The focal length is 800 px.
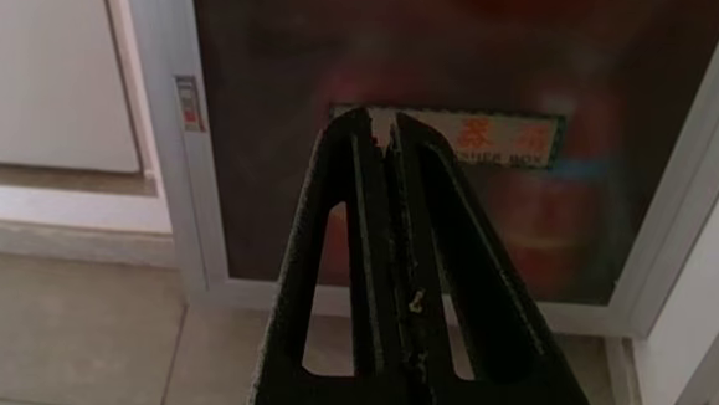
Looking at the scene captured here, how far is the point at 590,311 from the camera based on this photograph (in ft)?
3.764

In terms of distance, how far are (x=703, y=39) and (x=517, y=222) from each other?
0.323 meters

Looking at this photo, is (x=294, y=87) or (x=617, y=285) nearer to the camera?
(x=294, y=87)

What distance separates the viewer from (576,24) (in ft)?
2.620

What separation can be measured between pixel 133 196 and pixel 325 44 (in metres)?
0.604

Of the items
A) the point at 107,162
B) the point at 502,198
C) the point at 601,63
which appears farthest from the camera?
the point at 107,162

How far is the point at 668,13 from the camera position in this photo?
2.564 feet

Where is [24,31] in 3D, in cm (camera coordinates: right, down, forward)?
(-48.2, -24.6, 111.7)

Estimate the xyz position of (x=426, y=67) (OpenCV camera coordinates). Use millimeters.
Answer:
(69, -144, 852)

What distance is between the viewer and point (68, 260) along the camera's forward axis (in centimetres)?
144.6

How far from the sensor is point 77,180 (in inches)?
52.08

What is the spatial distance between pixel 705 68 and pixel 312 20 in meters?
0.400

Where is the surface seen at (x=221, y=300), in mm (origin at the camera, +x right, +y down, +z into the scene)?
(-206, 142, 1194)

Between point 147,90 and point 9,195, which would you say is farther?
point 9,195

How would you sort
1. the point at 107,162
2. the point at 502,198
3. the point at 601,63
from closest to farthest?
the point at 601,63
the point at 502,198
the point at 107,162

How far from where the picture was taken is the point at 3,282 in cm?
140.7

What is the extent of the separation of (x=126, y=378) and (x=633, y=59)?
3.011 feet

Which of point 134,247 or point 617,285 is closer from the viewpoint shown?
point 617,285

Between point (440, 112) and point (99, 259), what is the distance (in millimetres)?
801

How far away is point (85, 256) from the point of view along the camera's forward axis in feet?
4.710

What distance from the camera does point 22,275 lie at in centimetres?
141.8

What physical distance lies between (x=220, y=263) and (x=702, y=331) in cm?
62.3

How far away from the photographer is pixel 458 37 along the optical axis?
822mm
